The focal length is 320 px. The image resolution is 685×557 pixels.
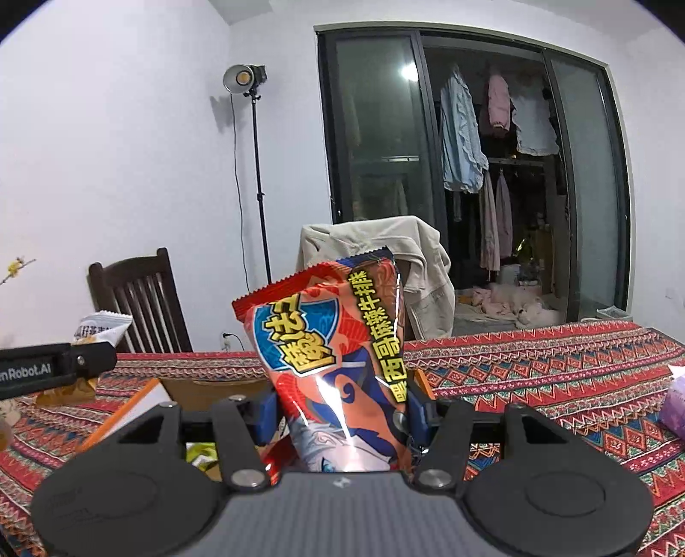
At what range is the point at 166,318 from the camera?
103.7cm

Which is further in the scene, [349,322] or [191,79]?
[191,79]

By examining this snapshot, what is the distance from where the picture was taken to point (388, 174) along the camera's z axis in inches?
73.39

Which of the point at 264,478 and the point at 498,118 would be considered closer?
the point at 264,478

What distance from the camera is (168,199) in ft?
3.603

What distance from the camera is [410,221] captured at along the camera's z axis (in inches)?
41.91

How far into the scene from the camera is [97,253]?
28.70 inches

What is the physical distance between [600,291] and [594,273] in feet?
0.587

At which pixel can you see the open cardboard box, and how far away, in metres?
(206, 386), 0.355 metres

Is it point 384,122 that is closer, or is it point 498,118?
point 384,122

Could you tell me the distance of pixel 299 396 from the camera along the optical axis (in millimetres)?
121

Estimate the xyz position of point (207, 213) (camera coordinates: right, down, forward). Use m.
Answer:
(-0.662, -0.466, 1.397)

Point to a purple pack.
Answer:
(677,407)

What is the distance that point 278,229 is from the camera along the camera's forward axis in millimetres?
1738

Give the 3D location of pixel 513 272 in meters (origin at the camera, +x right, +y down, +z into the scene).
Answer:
(1.958, -0.425, 3.294)

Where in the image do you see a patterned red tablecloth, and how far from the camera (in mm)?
(557,369), 411 mm

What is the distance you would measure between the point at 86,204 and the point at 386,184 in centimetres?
166.2

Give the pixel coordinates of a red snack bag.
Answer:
[338,364]

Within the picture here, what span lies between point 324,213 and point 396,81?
1.028m

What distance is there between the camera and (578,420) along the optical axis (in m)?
0.285

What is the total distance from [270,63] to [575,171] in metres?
2.174
